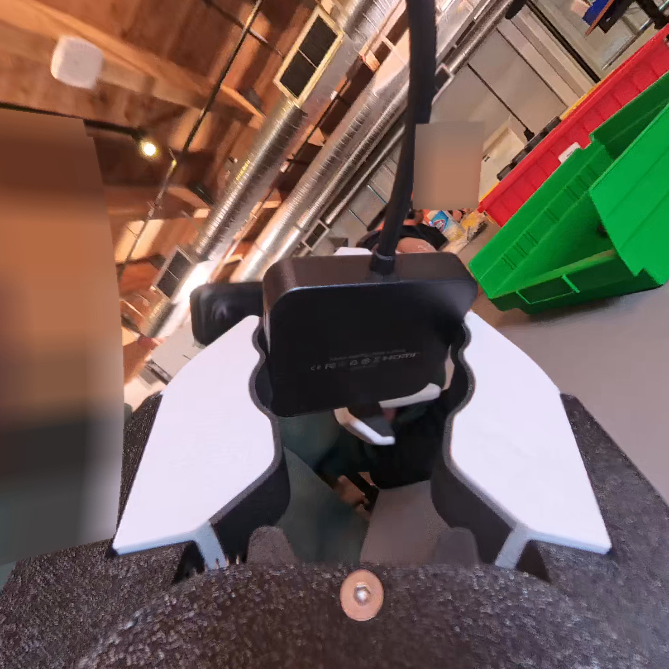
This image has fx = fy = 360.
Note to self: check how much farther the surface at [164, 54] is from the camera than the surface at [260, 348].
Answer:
About 118.7 inches
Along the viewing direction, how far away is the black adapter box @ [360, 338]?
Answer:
About 4.2 inches
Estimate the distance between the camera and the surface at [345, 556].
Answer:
About 12.9 inches
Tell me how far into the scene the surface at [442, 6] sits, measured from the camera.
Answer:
About 180.8 inches
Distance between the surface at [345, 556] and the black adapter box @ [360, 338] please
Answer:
About 11.7 inches
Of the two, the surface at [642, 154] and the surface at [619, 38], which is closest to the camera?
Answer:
The surface at [642, 154]
